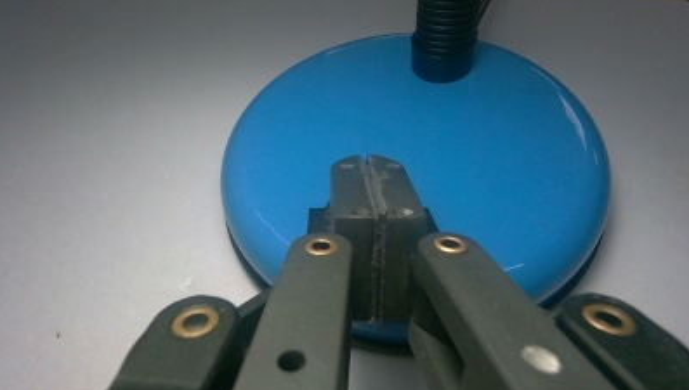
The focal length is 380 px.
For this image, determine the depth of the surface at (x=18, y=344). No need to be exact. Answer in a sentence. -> Along the camera's viewing axis, the surface at (x=18, y=344) is 127 mm out.
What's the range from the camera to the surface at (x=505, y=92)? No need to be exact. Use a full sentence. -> The camera's distance to the surface at (x=505, y=92) comes out to 142 mm.
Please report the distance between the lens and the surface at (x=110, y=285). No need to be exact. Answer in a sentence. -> The camera sees the surface at (x=110, y=285) at a depth of 137 mm.
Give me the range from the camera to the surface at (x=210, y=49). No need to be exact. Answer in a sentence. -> Along the camera's viewing axis, the surface at (x=210, y=49) is 232 mm out.
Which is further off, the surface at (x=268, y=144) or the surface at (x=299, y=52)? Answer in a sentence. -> Measured from the camera, the farther of the surface at (x=268, y=144) and the surface at (x=299, y=52) is the surface at (x=299, y=52).
